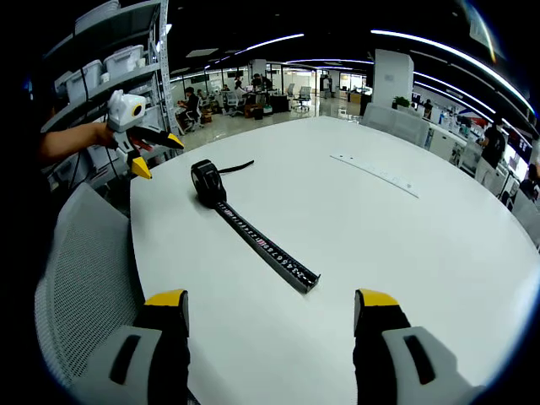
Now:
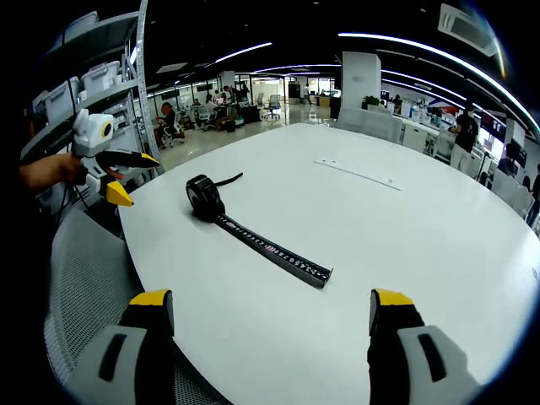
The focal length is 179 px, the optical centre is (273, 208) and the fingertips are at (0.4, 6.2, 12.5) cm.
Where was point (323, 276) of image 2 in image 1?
[308, 281]
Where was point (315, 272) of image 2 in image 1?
[301, 275]
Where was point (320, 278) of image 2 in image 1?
[304, 283]
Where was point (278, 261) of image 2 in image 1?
[266, 258]
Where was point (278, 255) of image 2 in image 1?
[267, 250]
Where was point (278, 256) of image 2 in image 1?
[266, 252]
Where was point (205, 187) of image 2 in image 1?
[207, 173]
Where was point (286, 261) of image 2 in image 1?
[274, 258]
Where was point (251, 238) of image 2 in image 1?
[244, 228]
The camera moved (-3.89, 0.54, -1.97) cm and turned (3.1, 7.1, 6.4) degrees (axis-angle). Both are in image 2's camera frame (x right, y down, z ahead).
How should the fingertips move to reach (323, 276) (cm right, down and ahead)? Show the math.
In image 1: (308, 281)
Lens distortion: small
Corrected for the turn = (308, 281) rotated by (-3.1, -7.1, -6.4) degrees = (294, 288)
Disparity in x = 294 - 323 = -29 px
Pixels from centre = 294 - 273 = 21 px
Depth = (focal length * move right - pixels from centre * move ahead) / disparity = (179 * (-3.89) - 21 * (-1.97)) / (-29) = (-696.31 - (-41.37)) / (-29) = -654.94 / (-29) = 22.6 cm
Right of the camera ~ 6.9 cm
Down from the camera ~ 9.4 cm
From the fingertips = (right, down, depth) - fingertips = (6.9, 9.4, 22.6) - (0.4, 6.2, 12.5) = (6.5, 3.2, 10.1) cm
Would closing now pinch that exact spot? no
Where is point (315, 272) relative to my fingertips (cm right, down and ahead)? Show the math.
In image 1: (301, 275)
Lens distortion: small
Corrected for the turn = (301, 275) rotated by (-3.1, -7.1, -6.4) degrees = (287, 283)
Disparity in x = 287 - 315 = -28 px
Pixels from centre = 287 - 273 = 14 px
Depth = (focal length * move right - pixels from centre * move ahead) / disparity = (179 * (-3.89) - 14 * (-1.97)) / (-28) = (-696.31 - (-27.58)) / (-28) = -668.73 / (-28) = 23.9 cm
Right of the camera ~ 6.0 cm
Down from the camera ~ 9.1 cm
From the fingertips = (right, down, depth) - fingertips = (6.0, 9.1, 23.9) - (0.4, 6.2, 12.5) = (5.6, 2.9, 11.4) cm
Would closing now pinch that exact spot? no
